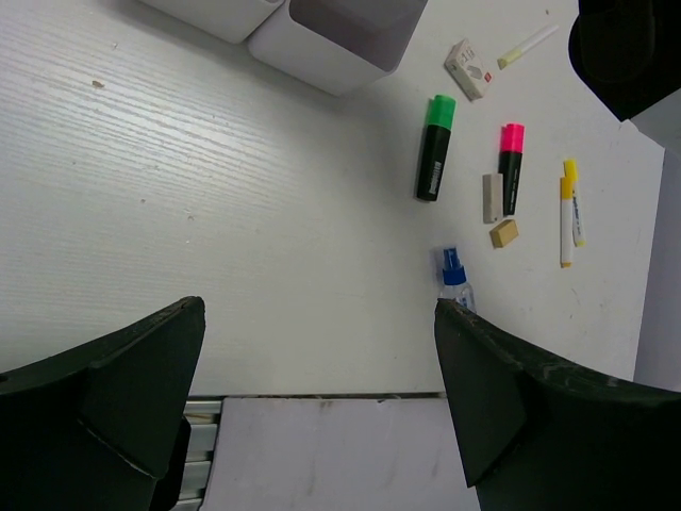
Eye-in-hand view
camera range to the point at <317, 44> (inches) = 11.3
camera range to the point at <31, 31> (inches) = 10.0
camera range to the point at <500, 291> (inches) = 19.9
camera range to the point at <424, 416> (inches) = 17.6
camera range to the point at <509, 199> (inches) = 19.1
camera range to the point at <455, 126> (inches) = 17.6
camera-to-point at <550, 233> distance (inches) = 21.8
